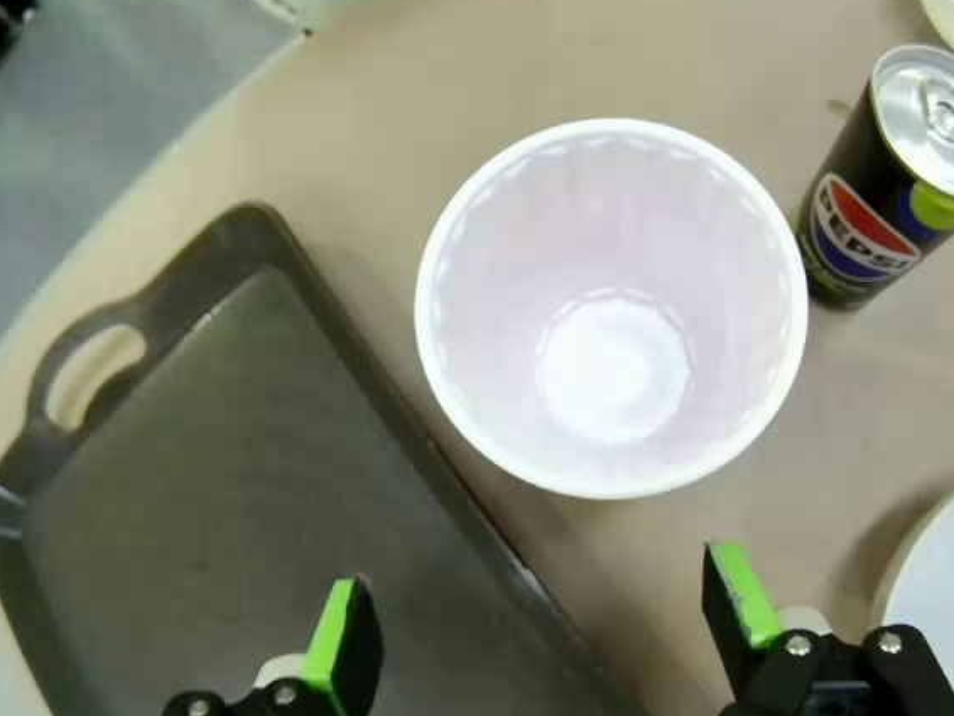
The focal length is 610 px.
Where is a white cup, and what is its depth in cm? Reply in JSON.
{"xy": [610, 303], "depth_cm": 25.1}
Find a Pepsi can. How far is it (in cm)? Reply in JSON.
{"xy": [895, 178], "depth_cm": 13.6}
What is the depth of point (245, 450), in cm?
26.5
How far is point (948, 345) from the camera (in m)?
0.222
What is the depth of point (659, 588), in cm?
22.6
